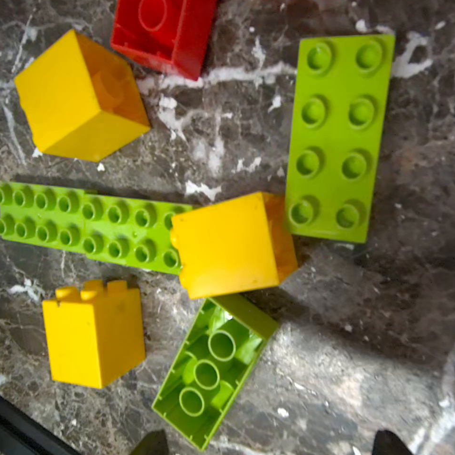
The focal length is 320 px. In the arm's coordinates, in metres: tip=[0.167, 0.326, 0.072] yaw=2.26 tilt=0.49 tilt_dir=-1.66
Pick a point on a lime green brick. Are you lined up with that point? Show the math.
Lime green brick: at (344, 64)
Going straight down, the gripper lands at: (307, 364)
Error right in the image ≈ 0.016 m
Error up in the image ≈ 0.112 m
Image right, in the arm's axes = (cos(yaw), sin(yaw)) = (cos(2.26), sin(2.26)) = (-0.636, 0.772)
Image up, in the arm's axes = (-sin(yaw), cos(yaw)) = (-0.772, -0.636)
Move = error right * image right + error up * image up = 0.016 * (-0.636, 0.772) + 0.112 * (-0.772, -0.636) = (-0.097, -0.059) m
New position = tip + move = (0.167, 0.326) + (-0.097, -0.059) = (0.070, 0.267) m
Length of the move = sqrt((-0.097)^2 + (-0.059)^2) = 0.114 m
Lined up (within 0.02 m)? 0.114 >= 0.02, so no
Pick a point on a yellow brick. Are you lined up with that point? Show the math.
Yellow brick: at (231, 238)
Going straight down, the gripper lands at: (307, 364)
Error right in the image ≈ -0.022 m
Error up in the image ≈ 0.056 m
Image right, in the arm's axes = (cos(yaw), sin(yaw)) = (cos(2.26), sin(2.26)) = (-0.636, 0.772)
Image up, in the arm's axes = (-sin(yaw), cos(yaw)) = (-0.772, -0.636)
Move = error right * image right + error up * image up = -0.022 * (-0.636, 0.772) + 0.056 * (-0.772, -0.636) = (-0.029, -0.053) m
New position = tip + move = (0.167, 0.326) + (-0.029, -0.053) = (0.138, 0.273) m
Length of the move = sqrt((-0.029)^2 + (-0.053)^2) = 0.060 m
Lined up (within 0.02 m)? 0.060 >= 0.02, so no
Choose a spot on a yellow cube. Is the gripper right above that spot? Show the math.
Yellow cube: at (82, 106)
Going straight down, the gripper lands at: (307, 364)
Error right in the image ≈ -0.087 m
Error up in the image ≈ 0.105 m
Image right, in the arm's axes = (cos(yaw), sin(yaw)) = (cos(2.26), sin(2.26)) = (-0.636, 0.772)
Image up, in the arm's axes = (-sin(yaw), cos(yaw)) = (-0.772, -0.636)
Move = error right * image right + error up * image up = -0.087 * (-0.636, 0.772) + 0.105 * (-0.772, -0.636) = (-0.026, -0.134) m
New position = tip + move = (0.167, 0.326) + (-0.026, -0.134) = (0.141, 0.192) m
Length of the move = sqrt((-0.026)^2 + (-0.134)^2) = 0.136 m
Lined up (within 0.02 m)? 0.136 >= 0.02, so no
